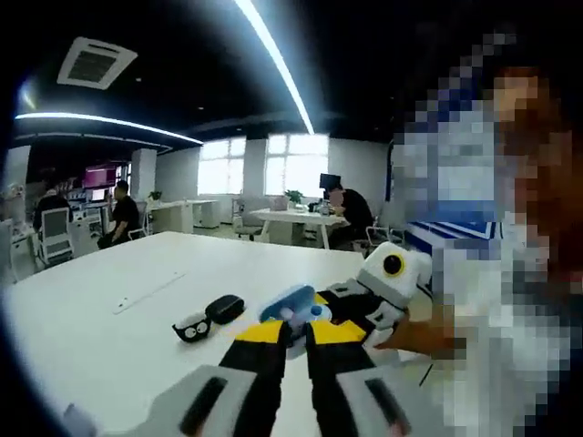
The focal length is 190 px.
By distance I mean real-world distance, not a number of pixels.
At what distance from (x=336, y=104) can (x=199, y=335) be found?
381.6 cm

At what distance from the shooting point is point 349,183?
14.684 ft

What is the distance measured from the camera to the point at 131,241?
558mm

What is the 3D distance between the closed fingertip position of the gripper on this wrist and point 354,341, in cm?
5.5

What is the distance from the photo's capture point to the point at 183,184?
5069 mm

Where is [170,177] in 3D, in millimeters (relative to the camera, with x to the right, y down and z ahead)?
(-4045, -1734, 5089)

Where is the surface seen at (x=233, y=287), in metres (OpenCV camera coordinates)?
(-0.120, 0.109, 0.346)

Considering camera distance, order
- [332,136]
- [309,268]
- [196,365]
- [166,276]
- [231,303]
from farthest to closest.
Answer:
[332,136] → [309,268] → [166,276] → [231,303] → [196,365]

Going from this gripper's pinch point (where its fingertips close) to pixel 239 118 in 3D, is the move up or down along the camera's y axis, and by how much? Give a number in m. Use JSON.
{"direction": "up", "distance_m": 2.536}

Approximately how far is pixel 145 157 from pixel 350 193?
599.7 centimetres

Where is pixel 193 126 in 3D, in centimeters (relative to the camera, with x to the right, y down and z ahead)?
(-246.6, -252.3, 365.1)

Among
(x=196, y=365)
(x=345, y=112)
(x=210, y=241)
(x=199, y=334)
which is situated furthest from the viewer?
(x=345, y=112)

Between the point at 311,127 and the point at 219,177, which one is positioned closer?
the point at 311,127

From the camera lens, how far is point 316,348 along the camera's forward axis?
7.8cm

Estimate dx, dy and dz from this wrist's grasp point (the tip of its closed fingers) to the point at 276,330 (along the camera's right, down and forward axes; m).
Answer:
(-0.008, 0.003, -0.031)

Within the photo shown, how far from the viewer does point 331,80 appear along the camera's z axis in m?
2.21

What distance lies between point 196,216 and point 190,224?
0.87 metres

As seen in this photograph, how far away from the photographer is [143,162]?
13.956ft

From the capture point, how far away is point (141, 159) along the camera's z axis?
415.6 cm

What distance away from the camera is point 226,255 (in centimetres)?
53.1

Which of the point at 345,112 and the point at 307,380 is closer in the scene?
the point at 307,380

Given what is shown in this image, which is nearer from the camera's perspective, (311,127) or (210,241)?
(210,241)

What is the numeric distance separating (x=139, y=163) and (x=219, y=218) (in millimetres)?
3245

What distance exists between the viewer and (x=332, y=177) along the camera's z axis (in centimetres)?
422.9

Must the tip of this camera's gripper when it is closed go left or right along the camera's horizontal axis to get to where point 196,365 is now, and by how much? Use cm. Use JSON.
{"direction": "left", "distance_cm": 10.5}

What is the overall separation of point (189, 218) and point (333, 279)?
4176 mm

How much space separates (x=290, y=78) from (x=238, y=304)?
2674mm
